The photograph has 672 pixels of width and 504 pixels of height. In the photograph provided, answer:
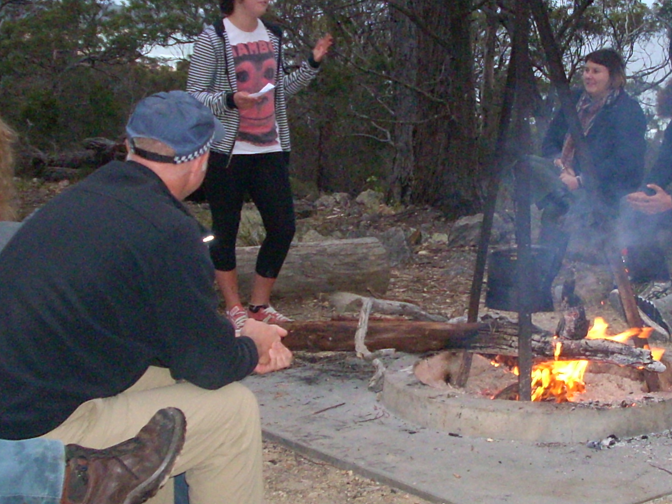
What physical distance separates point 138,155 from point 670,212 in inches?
168

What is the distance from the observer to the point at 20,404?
2259mm

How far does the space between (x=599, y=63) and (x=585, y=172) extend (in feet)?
2.72

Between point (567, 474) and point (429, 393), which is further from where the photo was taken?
point (429, 393)

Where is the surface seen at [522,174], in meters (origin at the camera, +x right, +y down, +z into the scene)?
(0.77, -0.32, 4.03)

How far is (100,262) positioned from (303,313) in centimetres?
414

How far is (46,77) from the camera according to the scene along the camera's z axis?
1169 inches

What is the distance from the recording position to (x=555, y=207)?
233 inches

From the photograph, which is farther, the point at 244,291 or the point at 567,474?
the point at 244,291

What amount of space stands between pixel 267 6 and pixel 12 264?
10.7 ft

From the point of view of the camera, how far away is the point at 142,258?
2.27 m

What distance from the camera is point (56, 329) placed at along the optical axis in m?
2.23

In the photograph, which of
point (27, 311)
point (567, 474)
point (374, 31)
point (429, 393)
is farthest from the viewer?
point (374, 31)

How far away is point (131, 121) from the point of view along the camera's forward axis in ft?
8.10

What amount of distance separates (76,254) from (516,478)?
1.78m

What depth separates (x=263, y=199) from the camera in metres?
5.21

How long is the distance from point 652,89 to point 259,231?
20777 millimetres

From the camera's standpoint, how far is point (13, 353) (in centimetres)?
224

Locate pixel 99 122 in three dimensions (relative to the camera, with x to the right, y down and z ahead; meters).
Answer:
(-6.97, -3.84, 29.88)

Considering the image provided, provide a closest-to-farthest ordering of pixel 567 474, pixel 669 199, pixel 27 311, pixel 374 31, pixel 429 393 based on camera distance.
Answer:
pixel 27 311 < pixel 567 474 < pixel 429 393 < pixel 669 199 < pixel 374 31

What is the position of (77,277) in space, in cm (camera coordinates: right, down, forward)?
(-57, 6, 223)

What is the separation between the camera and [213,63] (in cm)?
505

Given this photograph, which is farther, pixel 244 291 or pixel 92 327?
pixel 244 291
